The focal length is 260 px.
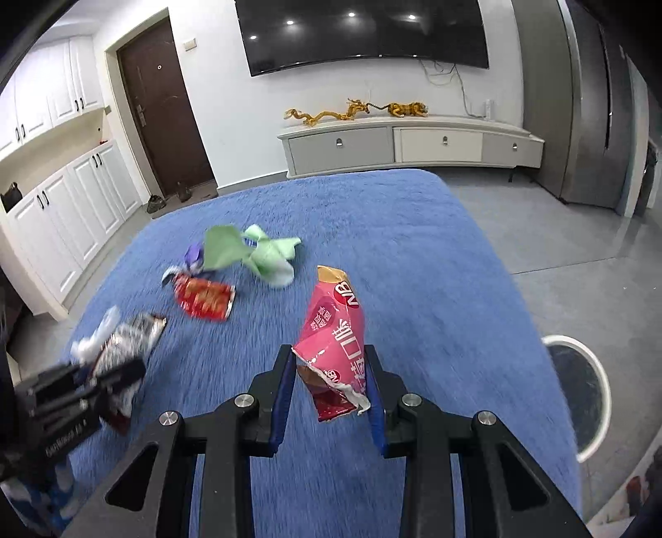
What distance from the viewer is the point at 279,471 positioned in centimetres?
12.2

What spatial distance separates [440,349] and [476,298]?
0.197ft

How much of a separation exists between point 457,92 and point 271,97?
124.4 centimetres

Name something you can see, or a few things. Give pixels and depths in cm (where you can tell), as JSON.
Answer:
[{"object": "white-rimmed bin", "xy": [579, 389]}, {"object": "pink snack bag", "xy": [337, 331], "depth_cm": 10.7}]

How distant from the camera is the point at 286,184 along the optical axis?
16.18 inches

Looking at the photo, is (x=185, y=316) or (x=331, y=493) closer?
(x=331, y=493)

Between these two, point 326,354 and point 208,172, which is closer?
point 326,354

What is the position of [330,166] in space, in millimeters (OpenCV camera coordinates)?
(19, -704, 1352)

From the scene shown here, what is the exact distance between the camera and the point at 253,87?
46.66 inches

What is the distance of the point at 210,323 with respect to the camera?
0.715 ft

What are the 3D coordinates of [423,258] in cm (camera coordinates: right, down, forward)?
(9.1, -2.9, 22.9)

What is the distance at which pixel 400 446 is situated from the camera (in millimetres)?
64

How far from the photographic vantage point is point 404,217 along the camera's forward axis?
28.3 cm

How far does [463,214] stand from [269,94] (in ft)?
5.162

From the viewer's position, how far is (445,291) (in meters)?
0.197

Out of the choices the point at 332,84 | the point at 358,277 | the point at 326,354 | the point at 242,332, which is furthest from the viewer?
the point at 332,84

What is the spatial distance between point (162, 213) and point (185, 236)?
211.7cm

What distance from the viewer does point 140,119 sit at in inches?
62.72
